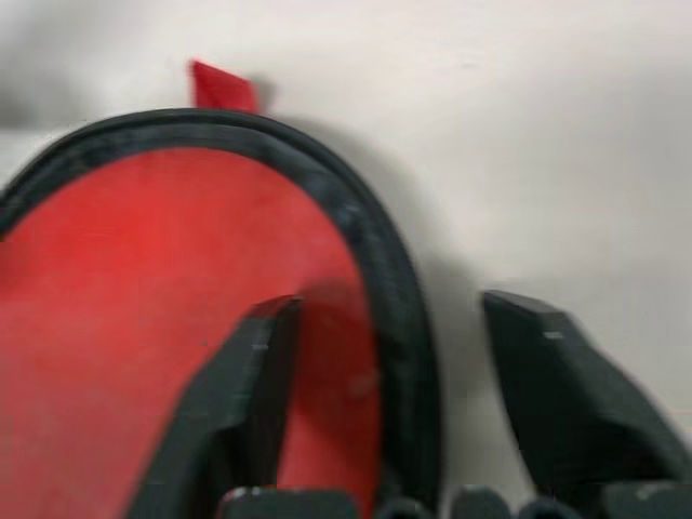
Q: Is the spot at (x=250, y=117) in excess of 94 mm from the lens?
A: yes
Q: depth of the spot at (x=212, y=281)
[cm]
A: 11.5 cm
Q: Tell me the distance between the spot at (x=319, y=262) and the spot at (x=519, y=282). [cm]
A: 5.1 cm
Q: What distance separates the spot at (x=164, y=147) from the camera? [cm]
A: 13.2 cm
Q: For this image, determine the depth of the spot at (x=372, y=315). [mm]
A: 99 mm
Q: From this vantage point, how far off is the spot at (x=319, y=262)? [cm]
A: 10.7 cm
